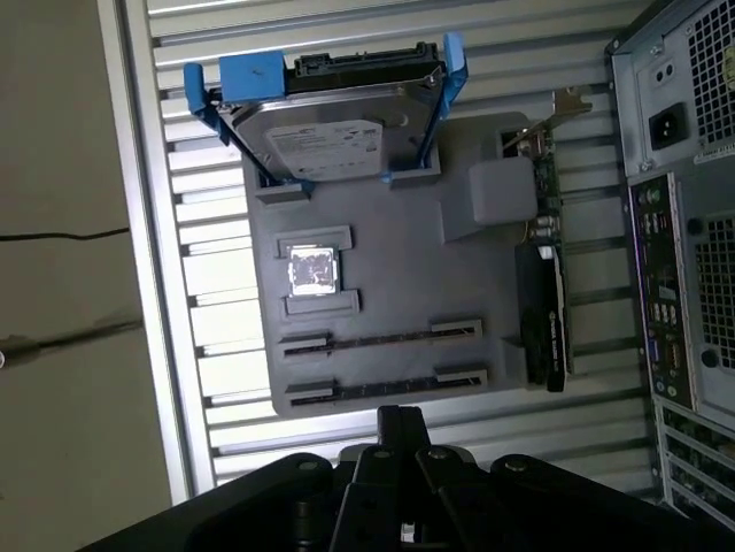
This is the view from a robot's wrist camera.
Straight-line distance, the small square chip at (311,271) to the grey parts tray at (461,299)? Answer: 11.3 cm
Give an estimate of the distance between the green expansion card at (546,299) and the surface at (339,171). Answer: 15.6 cm
I want to know how far the green expansion card at (546,299) is from the camera. Answer: 26.9 cm
Determine the distance from the surface at (659,224) to the surface at (524,330). Answer: 11.7 cm
